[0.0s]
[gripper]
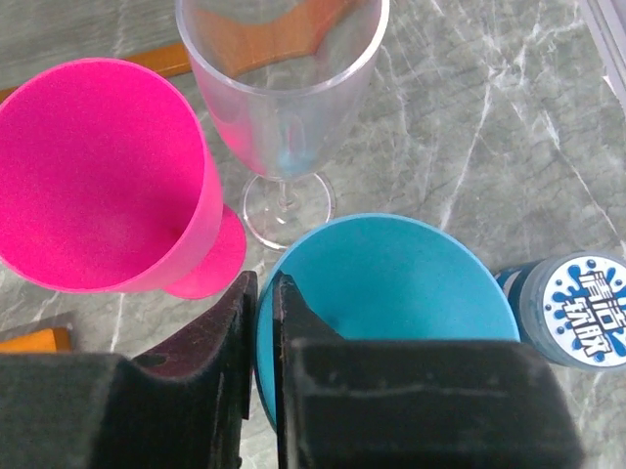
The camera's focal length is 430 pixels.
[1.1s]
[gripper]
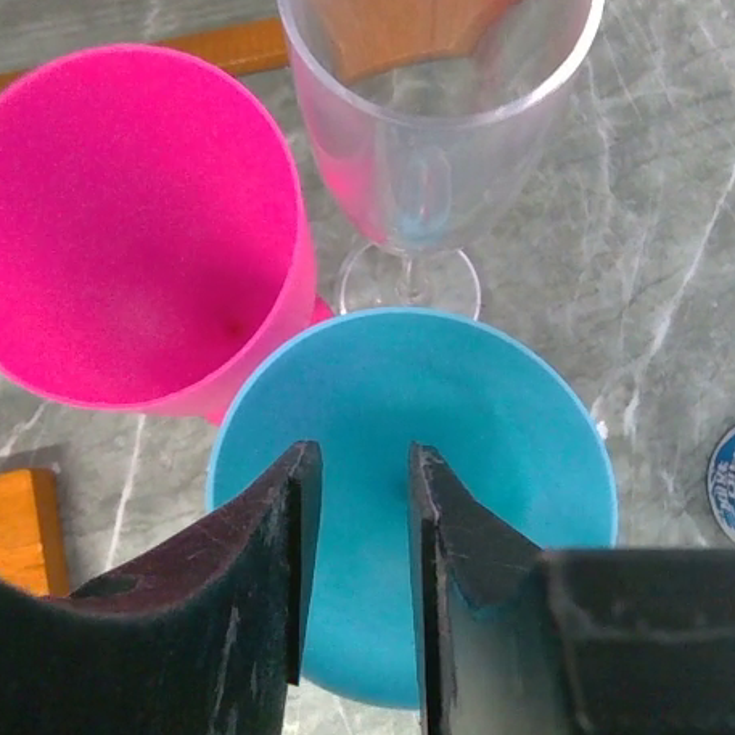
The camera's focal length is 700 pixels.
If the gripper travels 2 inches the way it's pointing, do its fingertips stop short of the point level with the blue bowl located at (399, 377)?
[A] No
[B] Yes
[A] No
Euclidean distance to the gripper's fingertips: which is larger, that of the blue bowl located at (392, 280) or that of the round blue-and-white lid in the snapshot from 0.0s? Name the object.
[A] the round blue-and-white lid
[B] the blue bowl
[A] the round blue-and-white lid
